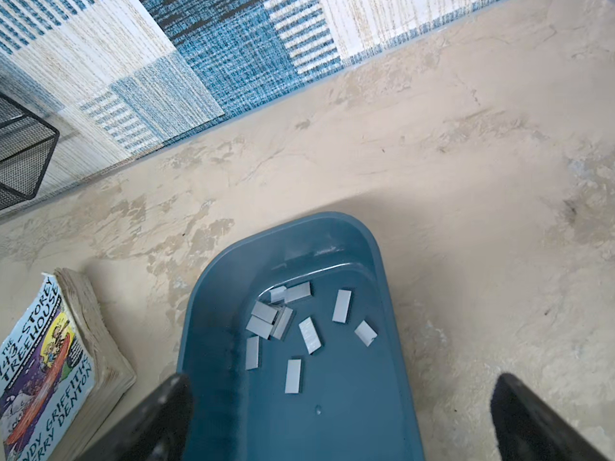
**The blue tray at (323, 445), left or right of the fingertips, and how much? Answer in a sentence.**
The left-right offset of the blue tray at (323, 445) with respect to the end effector is 1.2 centimeters left.

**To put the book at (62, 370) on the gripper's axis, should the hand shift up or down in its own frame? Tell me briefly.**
Move the gripper down.

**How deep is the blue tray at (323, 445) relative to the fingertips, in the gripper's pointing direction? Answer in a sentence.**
The approach depth from the fingertips to the blue tray at (323, 445) is about 7.9 centimeters.

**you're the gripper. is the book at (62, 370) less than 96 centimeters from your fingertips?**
Yes

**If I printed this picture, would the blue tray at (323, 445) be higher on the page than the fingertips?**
No.

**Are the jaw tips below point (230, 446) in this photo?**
No.

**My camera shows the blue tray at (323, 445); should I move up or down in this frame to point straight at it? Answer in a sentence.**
In the camera picture, the vertical way to aim at the blue tray at (323, 445) is down.

